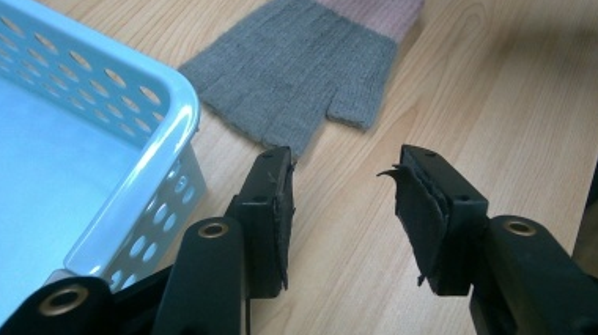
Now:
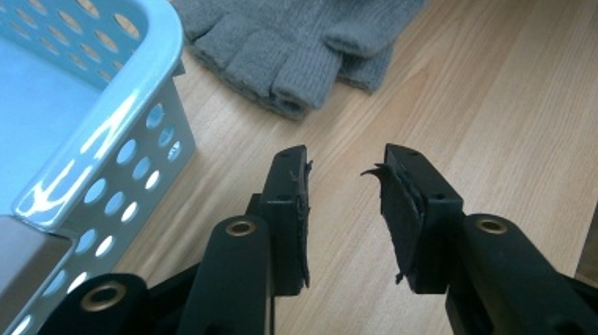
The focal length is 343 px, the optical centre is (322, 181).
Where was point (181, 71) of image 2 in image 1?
[196, 131]
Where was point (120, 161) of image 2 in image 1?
[144, 211]
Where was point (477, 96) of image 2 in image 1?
[464, 130]
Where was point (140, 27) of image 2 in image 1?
[162, 97]
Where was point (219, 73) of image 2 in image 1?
[225, 118]
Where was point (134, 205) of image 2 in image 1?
[153, 245]
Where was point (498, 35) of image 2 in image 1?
[481, 72]
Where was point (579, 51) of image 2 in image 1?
[557, 84]
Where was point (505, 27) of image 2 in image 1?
[488, 64]
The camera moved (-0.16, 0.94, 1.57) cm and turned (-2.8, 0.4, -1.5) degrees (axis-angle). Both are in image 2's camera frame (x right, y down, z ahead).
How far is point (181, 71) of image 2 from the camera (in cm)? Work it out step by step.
Same point in image 1: (196, 131)
Lens distortion: small
With the camera's turn undone = (196, 131) rotated by (2.8, -0.4, 1.5) degrees = (194, 110)
Shift in y = 110 - 71 = 39 px
Pixels from centre = 110 - 181 = -71 px
Depth = (focal length · move down - pixels from centre · move ahead) / shift = (343 · 0.94 - (-71) · 1.57) / 39 = (322.42 - (-111.47)) / 39 = 433.89 / 39 = 11.1 cm
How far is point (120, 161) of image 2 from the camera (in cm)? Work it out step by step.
Same point in image 1: (144, 211)
Lens distortion: small
With the camera's turn undone = (144, 211) rotated by (2.8, -0.4, 1.5) degrees = (141, 190)
Shift in y = 190 - 161 = 29 px
Pixels from centre = 190 - 181 = 9 px
Depth = (focal length · move down - pixels from centre · move ahead) / shift = (343 · 0.94 - 9 · 1.57) / 29 = (322.42 - 14.13) / 29 = 308.29 / 29 = 10.6 cm
